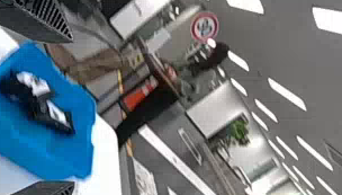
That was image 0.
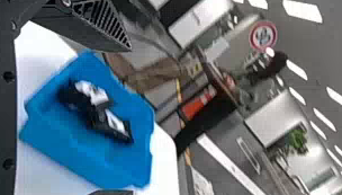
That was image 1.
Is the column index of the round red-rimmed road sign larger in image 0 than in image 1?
no
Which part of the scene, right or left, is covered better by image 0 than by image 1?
right
